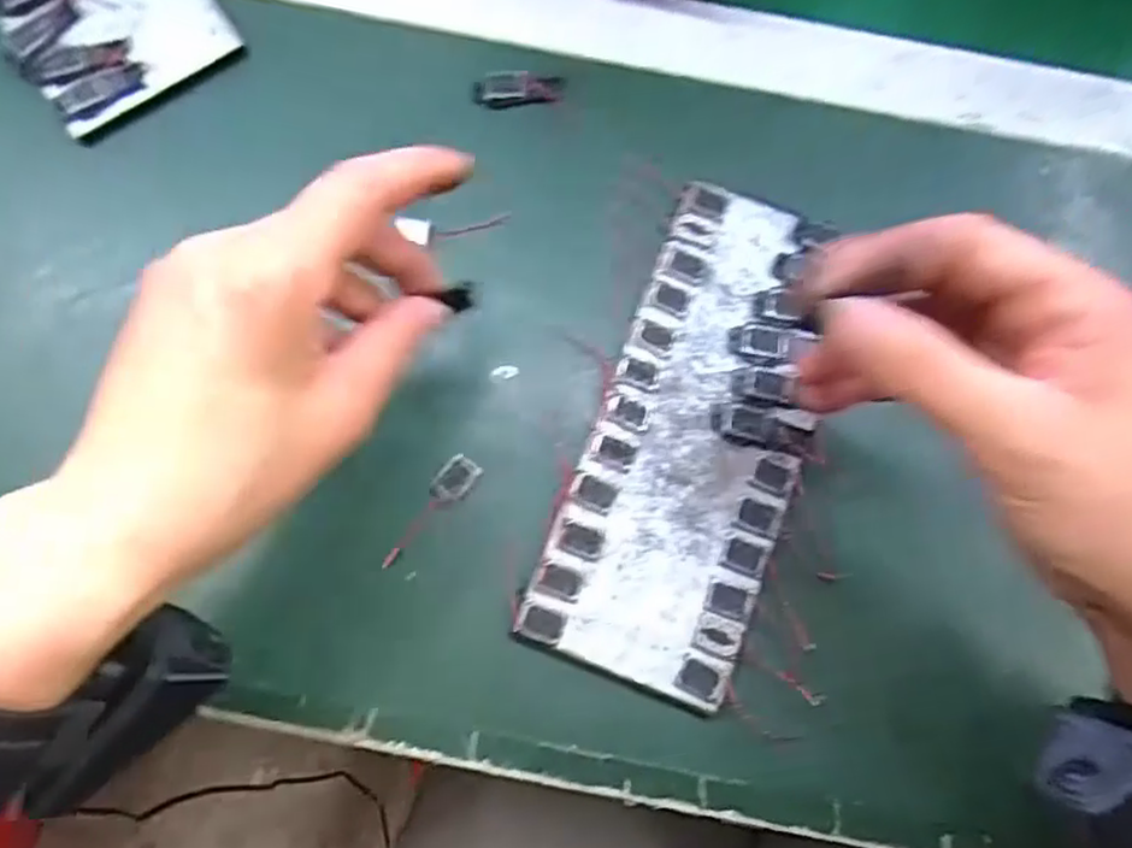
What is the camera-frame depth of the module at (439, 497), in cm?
32.6
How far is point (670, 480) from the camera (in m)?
0.331
